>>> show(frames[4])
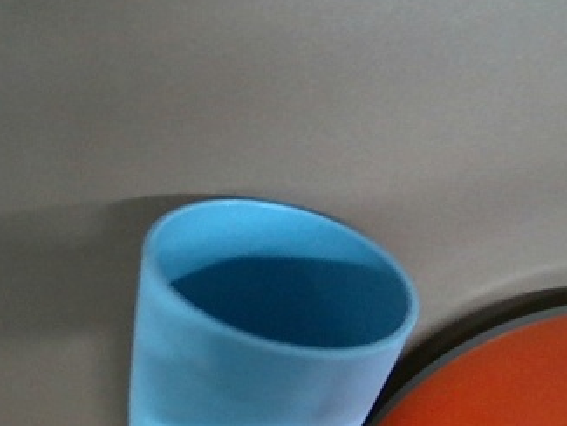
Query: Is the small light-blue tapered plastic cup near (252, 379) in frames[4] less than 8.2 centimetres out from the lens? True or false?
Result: false
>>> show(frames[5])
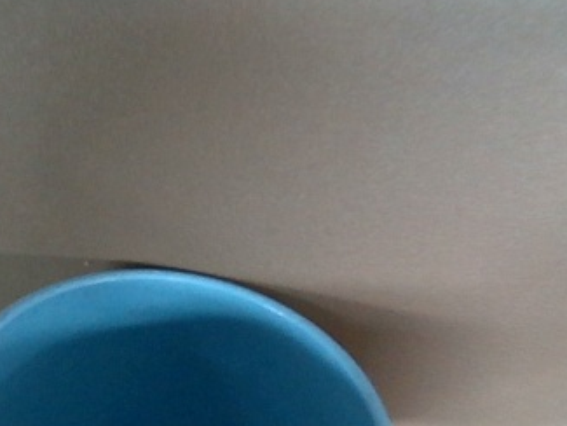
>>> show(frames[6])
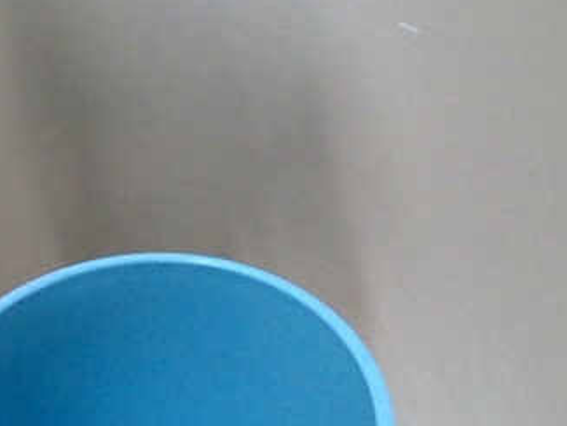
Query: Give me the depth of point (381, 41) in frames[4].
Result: approx. 20.0 centimetres
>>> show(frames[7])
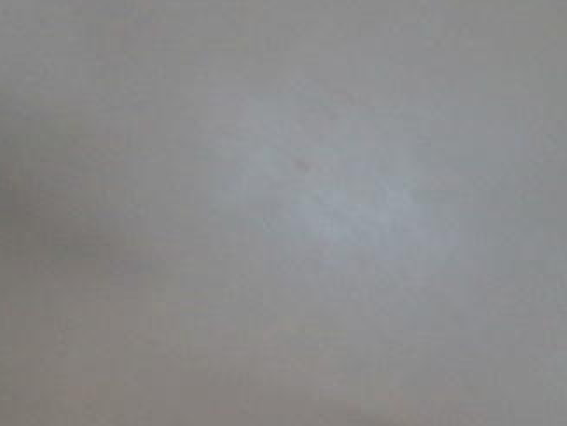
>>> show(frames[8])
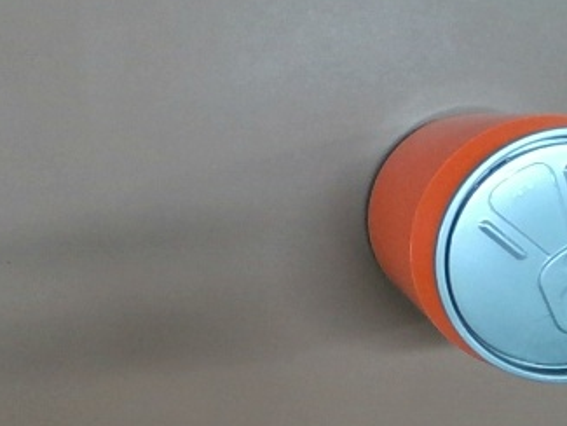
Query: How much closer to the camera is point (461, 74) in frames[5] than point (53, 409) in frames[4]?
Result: 11.0 centimetres
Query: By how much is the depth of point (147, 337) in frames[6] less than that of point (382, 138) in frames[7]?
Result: 43.1 centimetres
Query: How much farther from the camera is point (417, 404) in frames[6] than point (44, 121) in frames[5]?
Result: 12.8 centimetres
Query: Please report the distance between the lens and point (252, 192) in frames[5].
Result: approx. 13.5 centimetres
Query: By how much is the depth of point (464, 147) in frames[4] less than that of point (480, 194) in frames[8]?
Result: 23.1 centimetres
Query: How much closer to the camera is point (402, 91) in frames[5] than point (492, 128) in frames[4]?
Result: 8.7 centimetres
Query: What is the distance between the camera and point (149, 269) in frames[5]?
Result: approx. 14.2 centimetres
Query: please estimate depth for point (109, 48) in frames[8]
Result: approx. 60.5 centimetres
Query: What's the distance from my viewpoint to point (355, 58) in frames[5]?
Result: approx. 12.5 centimetres
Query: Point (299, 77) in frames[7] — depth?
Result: approx. 55.5 centimetres
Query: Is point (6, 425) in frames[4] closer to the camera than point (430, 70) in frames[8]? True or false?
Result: true
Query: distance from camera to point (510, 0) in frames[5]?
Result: approx. 12.3 centimetres
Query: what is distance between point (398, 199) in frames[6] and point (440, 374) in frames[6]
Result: approx. 6.6 centimetres
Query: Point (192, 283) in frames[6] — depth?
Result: approx. 14.0 centimetres
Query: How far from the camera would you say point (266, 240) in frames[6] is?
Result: approx. 26.2 centimetres
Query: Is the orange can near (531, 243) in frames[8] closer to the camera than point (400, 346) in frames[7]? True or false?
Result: true
